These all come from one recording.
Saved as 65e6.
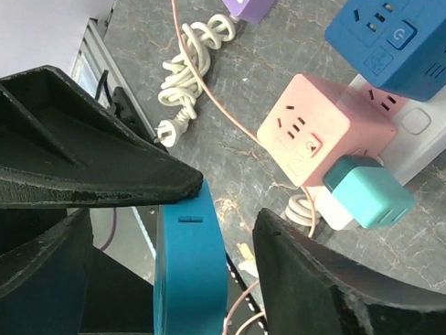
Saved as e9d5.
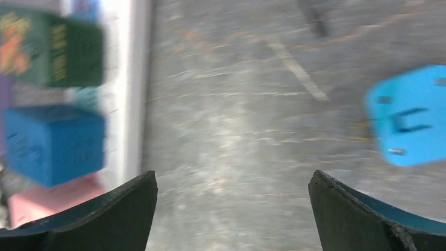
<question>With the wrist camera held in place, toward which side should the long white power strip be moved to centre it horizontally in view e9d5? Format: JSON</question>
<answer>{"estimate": "right"}</answer>
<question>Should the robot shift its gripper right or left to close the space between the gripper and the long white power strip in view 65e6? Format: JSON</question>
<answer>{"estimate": "right"}</answer>
